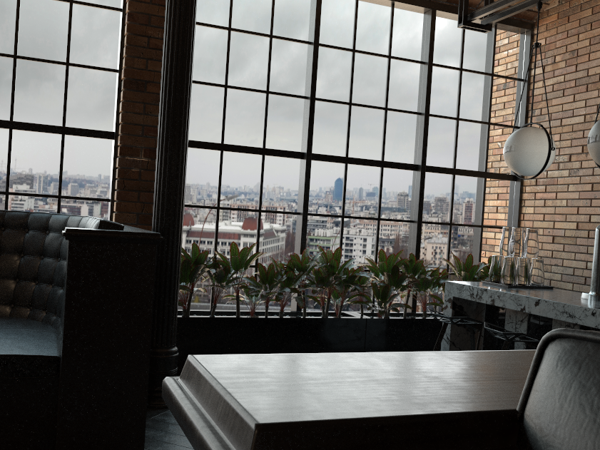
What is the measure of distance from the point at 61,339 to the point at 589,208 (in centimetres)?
475

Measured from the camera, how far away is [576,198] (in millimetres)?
6063

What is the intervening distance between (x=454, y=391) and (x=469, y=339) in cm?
440

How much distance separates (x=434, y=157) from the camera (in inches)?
252

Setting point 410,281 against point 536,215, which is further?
point 536,215

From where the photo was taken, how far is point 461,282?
455 cm

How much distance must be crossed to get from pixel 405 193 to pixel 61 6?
352cm

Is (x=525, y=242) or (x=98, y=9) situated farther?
(x=98, y=9)

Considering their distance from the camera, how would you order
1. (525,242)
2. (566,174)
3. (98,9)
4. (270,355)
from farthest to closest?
(566,174), (98,9), (525,242), (270,355)

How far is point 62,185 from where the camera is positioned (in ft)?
16.7

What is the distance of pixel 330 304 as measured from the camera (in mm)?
5730

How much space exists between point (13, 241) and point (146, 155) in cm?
129

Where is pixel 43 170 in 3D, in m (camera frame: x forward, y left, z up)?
(5.02, 2.06, 0.44)

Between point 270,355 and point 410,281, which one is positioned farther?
point 410,281

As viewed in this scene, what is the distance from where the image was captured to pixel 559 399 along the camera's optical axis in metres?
0.34

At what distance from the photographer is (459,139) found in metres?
6.52

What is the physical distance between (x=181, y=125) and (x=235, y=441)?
3.92 m

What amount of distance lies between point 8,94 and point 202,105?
5.08 ft

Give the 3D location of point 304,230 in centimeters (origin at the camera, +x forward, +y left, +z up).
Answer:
(580, -4, -5)

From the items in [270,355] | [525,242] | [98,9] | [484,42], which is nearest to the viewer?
[270,355]

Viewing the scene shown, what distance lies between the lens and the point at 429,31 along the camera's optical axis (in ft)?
20.6

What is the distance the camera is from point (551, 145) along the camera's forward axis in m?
4.28

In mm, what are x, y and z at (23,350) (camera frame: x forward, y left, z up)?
(3200, 1414, -643)
